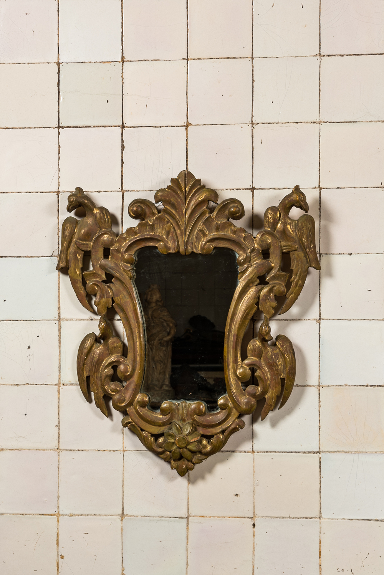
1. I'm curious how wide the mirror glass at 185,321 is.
0.16 meters
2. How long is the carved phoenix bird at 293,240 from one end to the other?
0.24 meters
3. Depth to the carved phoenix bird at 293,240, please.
1.30 meters
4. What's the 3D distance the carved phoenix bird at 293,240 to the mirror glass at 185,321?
0.27 meters
